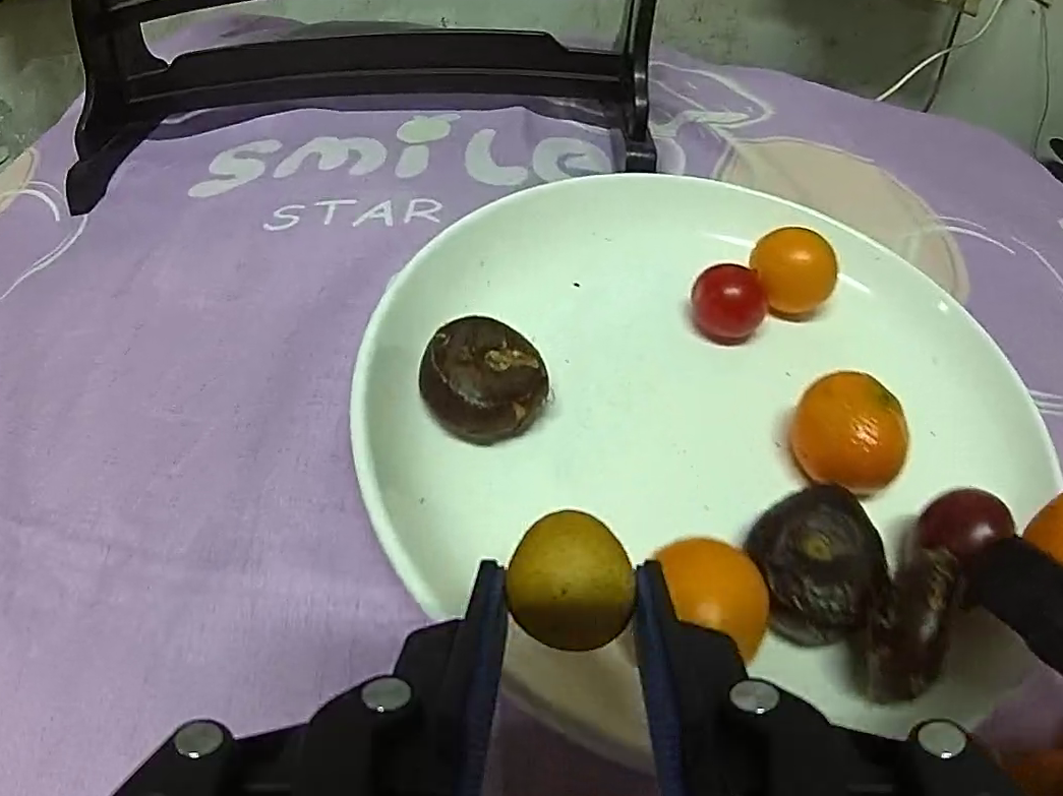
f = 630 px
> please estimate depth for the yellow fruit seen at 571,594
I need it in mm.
Looks like 110 mm.
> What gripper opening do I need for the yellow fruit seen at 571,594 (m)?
About 0.024 m.
